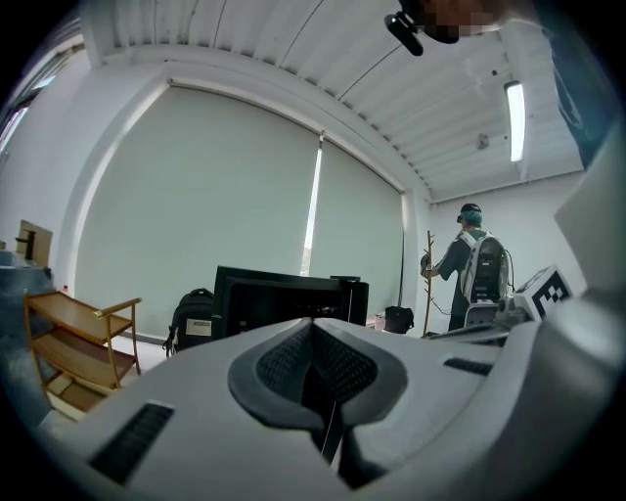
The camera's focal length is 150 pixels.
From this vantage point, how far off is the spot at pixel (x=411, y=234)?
About 213.8 centimeters from the camera.
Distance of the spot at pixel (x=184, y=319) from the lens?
The spot at pixel (x=184, y=319) sits about 58.1 centimeters away.
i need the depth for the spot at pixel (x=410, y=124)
The camera is 133.3 centimeters from the spot at pixel (x=410, y=124).
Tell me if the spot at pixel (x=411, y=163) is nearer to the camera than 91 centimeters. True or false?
false
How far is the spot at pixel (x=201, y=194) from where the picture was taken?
Looks like 82.0 centimeters.
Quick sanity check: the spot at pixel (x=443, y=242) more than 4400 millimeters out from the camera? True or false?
false
